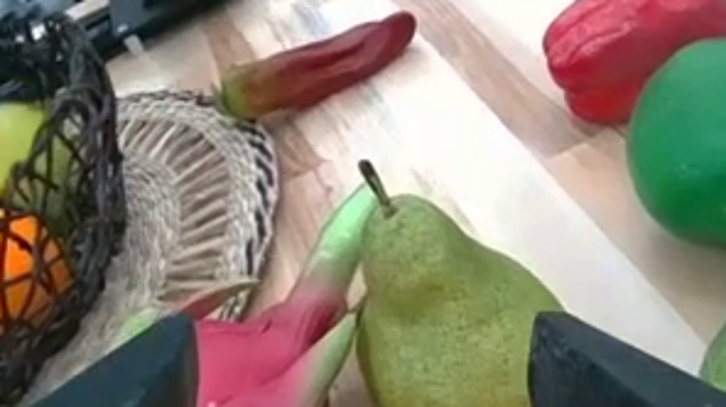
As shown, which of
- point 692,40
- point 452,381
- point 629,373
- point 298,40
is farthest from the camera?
point 298,40

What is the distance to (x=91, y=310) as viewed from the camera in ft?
1.377

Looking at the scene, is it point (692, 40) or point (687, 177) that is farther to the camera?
point (692, 40)

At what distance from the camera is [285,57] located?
507 mm

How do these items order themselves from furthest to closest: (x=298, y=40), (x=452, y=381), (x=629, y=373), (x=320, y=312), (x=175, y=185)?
(x=298, y=40) → (x=175, y=185) → (x=320, y=312) → (x=452, y=381) → (x=629, y=373)

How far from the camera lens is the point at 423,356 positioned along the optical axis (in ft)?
0.877

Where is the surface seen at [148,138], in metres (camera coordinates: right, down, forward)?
(-0.148, -0.044, 0.544)

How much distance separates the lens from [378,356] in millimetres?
277

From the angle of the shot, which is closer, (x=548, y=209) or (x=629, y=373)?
(x=629, y=373)

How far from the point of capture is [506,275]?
27.6 centimetres

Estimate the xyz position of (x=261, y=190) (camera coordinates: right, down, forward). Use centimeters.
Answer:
(-5.8, -0.7, 45.1)

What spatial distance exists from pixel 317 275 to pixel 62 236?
161 mm

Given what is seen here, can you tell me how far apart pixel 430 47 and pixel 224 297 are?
23.3cm

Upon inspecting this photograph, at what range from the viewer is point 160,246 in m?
0.449

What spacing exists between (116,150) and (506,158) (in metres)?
0.208

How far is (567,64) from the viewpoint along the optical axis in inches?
15.09

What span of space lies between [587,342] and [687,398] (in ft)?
0.055

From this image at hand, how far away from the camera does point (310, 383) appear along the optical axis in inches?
10.59

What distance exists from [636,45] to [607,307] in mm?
119

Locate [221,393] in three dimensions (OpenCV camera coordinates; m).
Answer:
(-0.047, 0.063, 0.262)

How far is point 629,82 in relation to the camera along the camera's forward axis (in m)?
0.376

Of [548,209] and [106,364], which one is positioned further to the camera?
[548,209]

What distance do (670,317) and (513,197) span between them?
9.9 centimetres
